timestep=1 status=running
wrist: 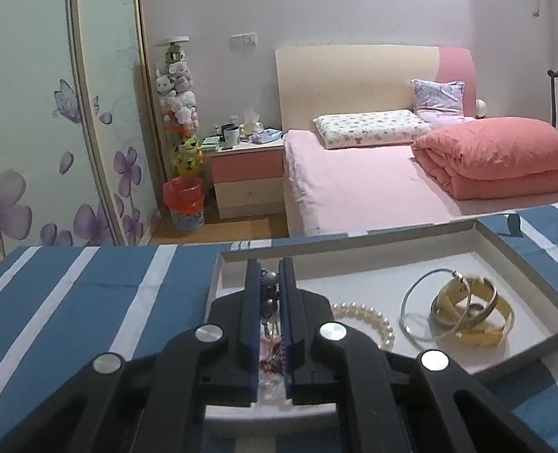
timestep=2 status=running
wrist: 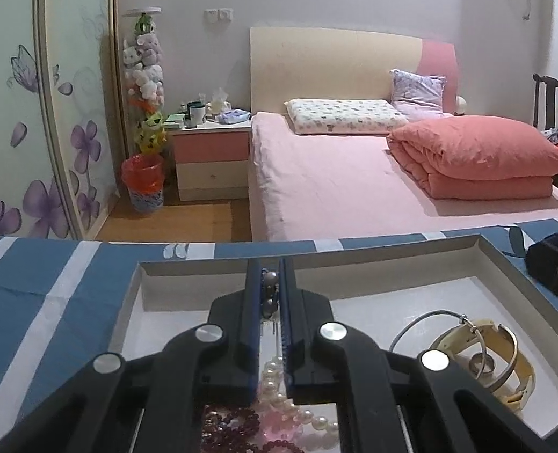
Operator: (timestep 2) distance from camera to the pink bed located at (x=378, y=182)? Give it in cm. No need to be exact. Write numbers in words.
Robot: One hundred twenty-two centimetres.
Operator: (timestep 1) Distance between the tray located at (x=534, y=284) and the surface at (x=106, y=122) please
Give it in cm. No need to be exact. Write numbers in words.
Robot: One hundred seventy-three centimetres.
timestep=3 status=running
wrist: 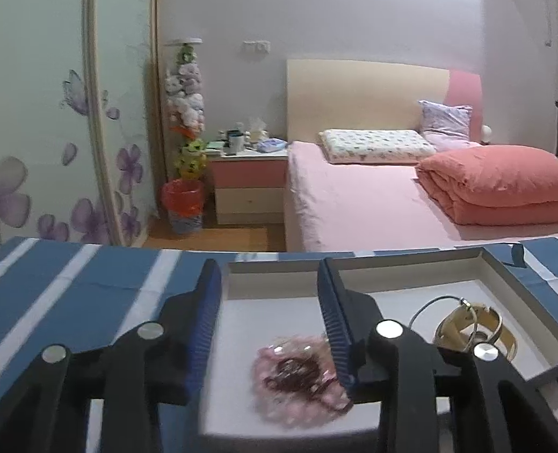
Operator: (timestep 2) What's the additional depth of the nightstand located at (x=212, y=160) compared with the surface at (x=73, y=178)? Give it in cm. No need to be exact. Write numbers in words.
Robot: Forty-six centimetres.
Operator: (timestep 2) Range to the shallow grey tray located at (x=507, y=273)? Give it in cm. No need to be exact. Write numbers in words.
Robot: Twenty-five centimetres.
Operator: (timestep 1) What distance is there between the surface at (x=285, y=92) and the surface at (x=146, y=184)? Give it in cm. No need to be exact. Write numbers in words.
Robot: One hundred eight centimetres.
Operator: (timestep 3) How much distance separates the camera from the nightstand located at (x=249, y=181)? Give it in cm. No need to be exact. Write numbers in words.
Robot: One hundred ninety-six centimetres.
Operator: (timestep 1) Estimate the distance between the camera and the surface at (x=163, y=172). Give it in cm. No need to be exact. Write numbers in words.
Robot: Two hundred twenty centimetres.
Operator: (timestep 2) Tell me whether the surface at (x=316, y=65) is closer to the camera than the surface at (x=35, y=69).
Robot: No.
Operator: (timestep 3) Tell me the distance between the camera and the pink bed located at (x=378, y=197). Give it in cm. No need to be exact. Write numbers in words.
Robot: One hundred thirty-eight centimetres.
